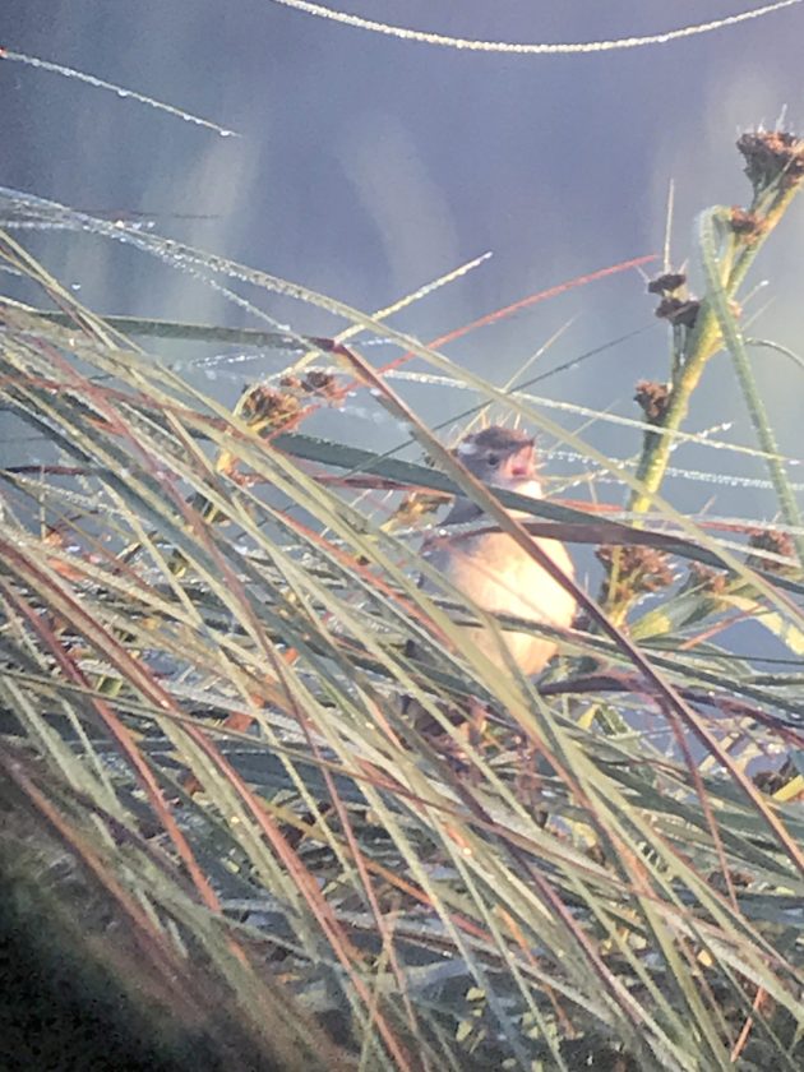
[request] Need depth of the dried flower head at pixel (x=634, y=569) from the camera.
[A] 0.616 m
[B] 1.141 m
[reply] A
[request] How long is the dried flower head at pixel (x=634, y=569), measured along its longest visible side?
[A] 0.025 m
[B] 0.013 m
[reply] A
